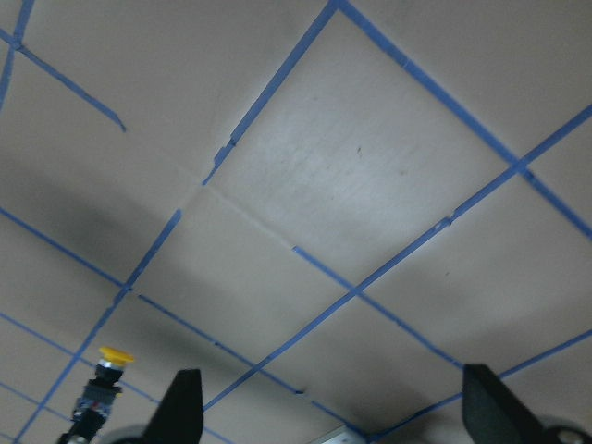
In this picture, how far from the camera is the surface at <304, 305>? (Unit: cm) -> ~59.5 centimetres.
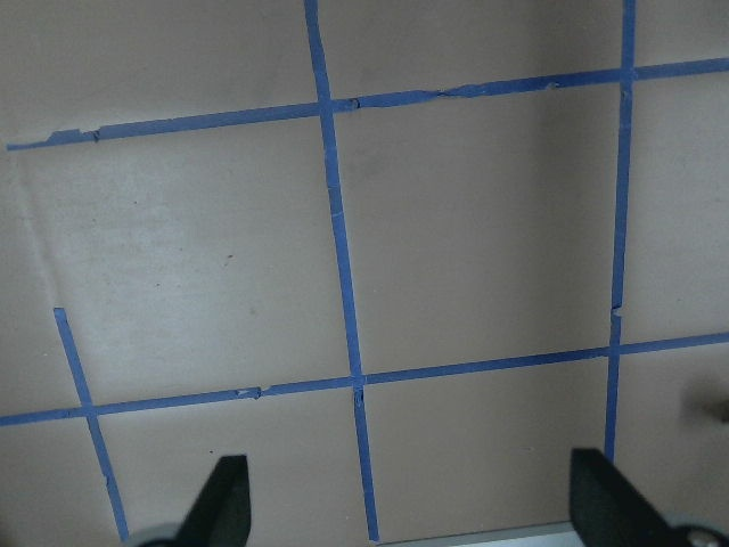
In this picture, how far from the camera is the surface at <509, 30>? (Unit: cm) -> ~40.2 centimetres.
